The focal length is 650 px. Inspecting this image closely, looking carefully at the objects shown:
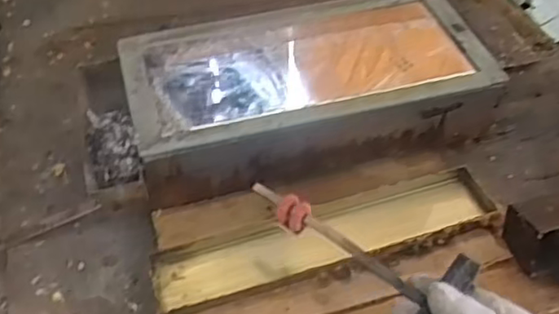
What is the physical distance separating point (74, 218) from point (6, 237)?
62 mm

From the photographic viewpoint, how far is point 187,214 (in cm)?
58.2

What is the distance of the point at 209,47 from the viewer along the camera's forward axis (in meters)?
0.626

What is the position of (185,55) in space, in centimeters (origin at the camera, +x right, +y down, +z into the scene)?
(-9.0, -9.7, 61.7)

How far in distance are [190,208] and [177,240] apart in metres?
0.038

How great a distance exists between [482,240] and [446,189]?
0.208 ft

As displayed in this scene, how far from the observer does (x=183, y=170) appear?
546 mm

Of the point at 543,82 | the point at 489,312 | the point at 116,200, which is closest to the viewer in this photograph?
the point at 489,312

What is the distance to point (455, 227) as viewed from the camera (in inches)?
21.89

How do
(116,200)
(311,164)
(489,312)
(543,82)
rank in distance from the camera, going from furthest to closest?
1. (543,82)
2. (311,164)
3. (116,200)
4. (489,312)

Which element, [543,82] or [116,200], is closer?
[116,200]

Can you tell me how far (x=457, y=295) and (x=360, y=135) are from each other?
17.7 centimetres

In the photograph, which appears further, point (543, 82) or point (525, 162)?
point (543, 82)

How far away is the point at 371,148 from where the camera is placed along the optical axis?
592 mm

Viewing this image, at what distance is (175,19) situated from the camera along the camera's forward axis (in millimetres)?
811

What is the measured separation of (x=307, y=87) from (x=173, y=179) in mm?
144

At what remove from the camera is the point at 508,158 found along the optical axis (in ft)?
2.053

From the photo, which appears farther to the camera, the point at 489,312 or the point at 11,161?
the point at 11,161

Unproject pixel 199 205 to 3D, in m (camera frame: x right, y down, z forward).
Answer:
(-0.073, 0.045, 0.590)

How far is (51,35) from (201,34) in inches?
9.35

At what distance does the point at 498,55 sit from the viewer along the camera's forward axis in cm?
62.7

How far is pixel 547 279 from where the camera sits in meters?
0.529

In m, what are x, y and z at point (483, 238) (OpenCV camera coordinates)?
(0.175, 0.070, 0.559)
